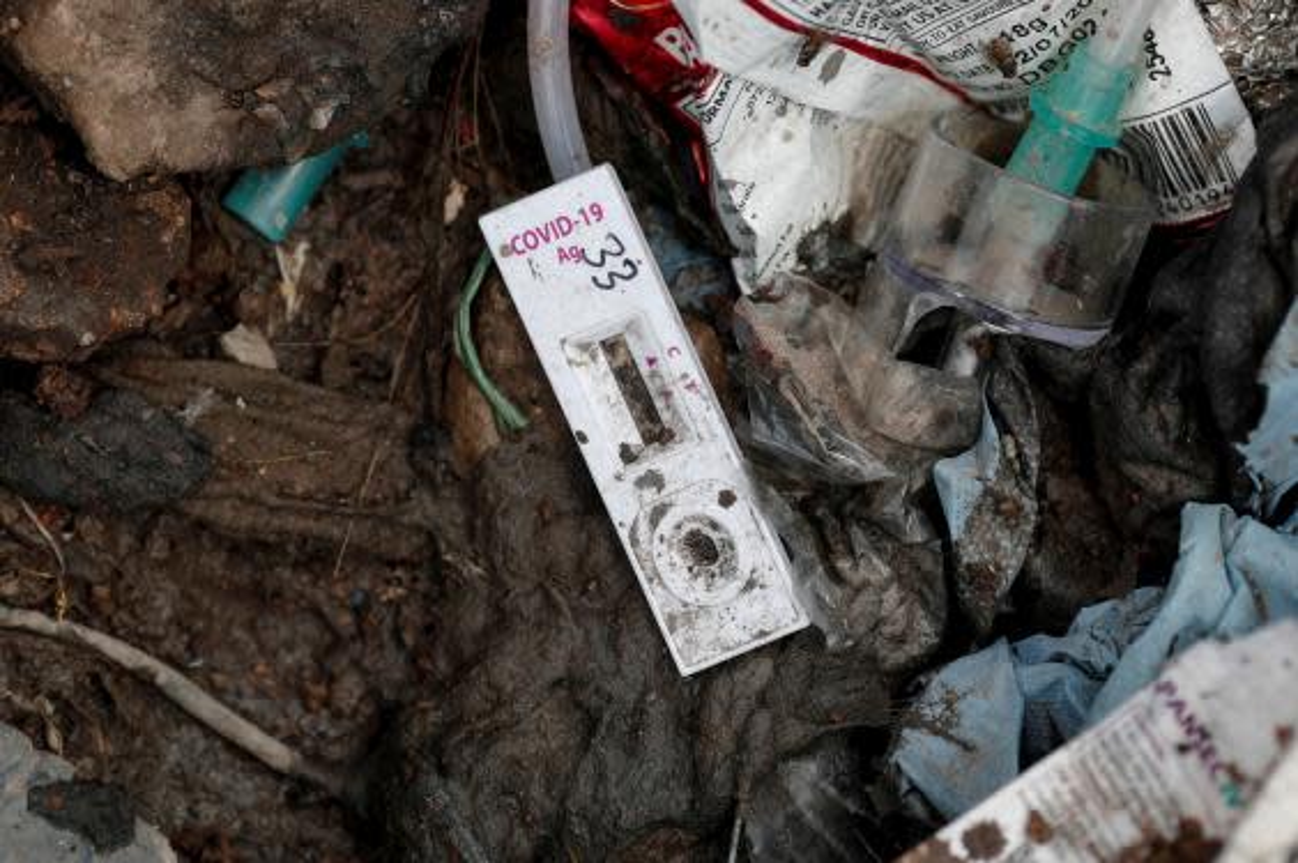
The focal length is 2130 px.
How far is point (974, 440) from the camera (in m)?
0.302
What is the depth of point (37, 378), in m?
0.301
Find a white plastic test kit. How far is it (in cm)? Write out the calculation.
Position in the image: (643, 419)
Edge pixels: (546, 189), (749, 650)
Size in the image = √((749 − 546)² + (650 − 189)²) = 504 px
Real size ≈ 7.1 cm
Distance from the camera = focal length × real size / size in the image = 2130 × 7.1 / 504 = 30.0 cm
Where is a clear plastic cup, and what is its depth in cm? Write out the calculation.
Position in the image: (1013, 235)
Edge pixels: (903, 192), (1128, 281)
Size in the image = √((1128 − 903)² + (281 − 192)²) = 242 px
Real size ≈ 3.4 cm
Distance from the camera = focal length × real size / size in the image = 2130 × 3.4 / 242 = 29.9 cm
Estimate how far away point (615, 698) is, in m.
0.303
